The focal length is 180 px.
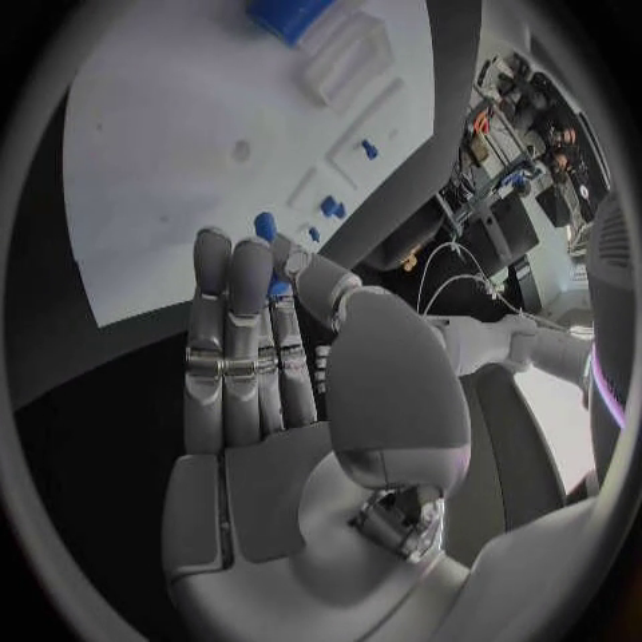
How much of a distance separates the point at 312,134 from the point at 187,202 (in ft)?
0.40

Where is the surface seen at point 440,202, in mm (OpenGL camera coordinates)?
(807, 608, -901)

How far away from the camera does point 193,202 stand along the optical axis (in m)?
0.11

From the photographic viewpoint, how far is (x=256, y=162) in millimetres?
126

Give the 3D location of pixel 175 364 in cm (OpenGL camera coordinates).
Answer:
(-25.0, -6.4, -26.0)

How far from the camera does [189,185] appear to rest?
3.92 inches

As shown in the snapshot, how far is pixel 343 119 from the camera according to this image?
0.449 ft

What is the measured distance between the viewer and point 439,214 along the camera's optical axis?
1.06m

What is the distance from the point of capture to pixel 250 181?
0.453ft

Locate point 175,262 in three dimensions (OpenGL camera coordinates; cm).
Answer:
(-14.9, 4.9, -15.3)

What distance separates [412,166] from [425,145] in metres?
0.05

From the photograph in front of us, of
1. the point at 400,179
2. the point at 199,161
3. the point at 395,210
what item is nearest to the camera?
the point at 199,161

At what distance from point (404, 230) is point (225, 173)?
1525mm

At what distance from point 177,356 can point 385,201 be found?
1.684ft

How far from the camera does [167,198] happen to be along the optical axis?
94 millimetres

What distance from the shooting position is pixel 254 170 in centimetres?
13.1

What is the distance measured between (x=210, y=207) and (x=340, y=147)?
145mm

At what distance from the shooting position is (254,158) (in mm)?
121

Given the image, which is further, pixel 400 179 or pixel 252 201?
pixel 400 179

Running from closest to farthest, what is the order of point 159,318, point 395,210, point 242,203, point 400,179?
point 242,203 < point 159,318 < point 400,179 < point 395,210

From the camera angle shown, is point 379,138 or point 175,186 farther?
point 379,138

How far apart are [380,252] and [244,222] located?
142.7 centimetres

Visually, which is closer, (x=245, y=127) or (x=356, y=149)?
(x=245, y=127)
